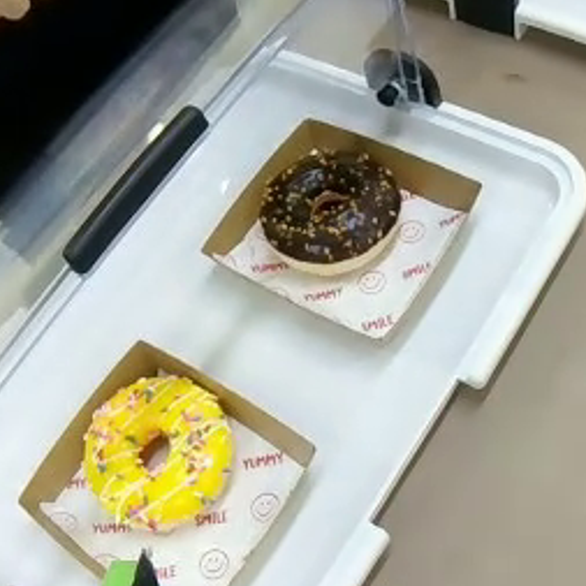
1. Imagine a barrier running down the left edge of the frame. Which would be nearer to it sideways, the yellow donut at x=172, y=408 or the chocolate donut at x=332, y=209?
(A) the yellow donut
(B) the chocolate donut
A
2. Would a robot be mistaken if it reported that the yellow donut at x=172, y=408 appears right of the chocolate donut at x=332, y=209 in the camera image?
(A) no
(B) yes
B
